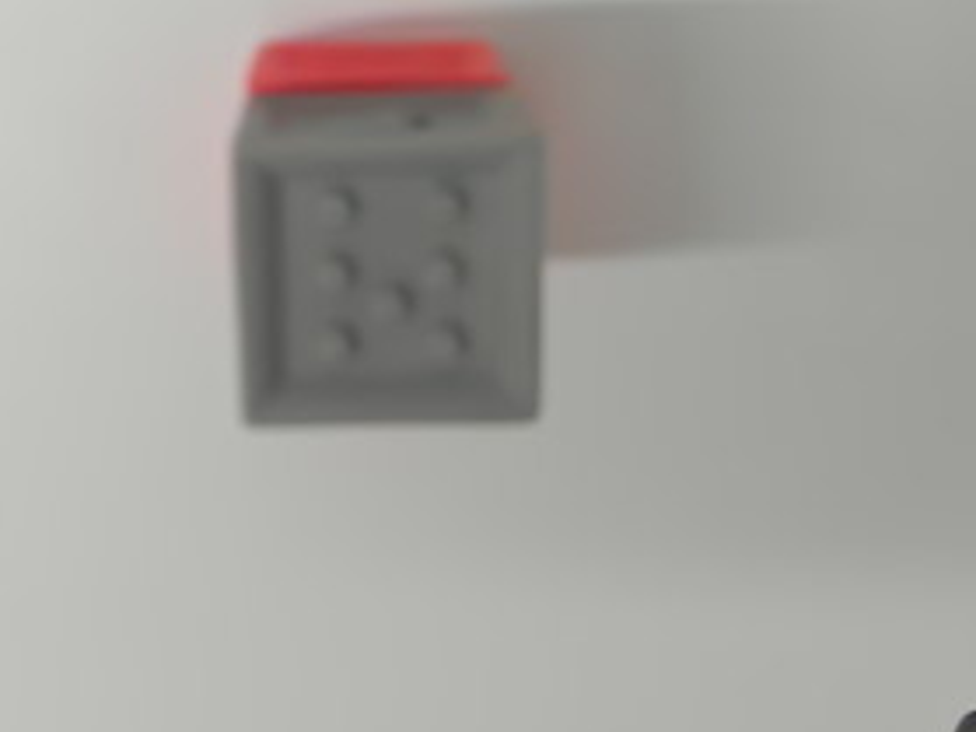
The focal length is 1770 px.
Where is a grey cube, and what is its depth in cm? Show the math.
Pixel: (386, 208)
Endpoints: (387, 95), (396, 421)
Span in the image = √((396 - 387)² + (421 - 95)²) = 326 px
True span ≈ 6.3 cm
Depth = focal length × true span / span in the image = 1770 × 6.3 / 326 = 34.2 cm
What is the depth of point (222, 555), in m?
0.439
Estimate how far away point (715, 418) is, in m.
0.428
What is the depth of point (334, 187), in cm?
31.4
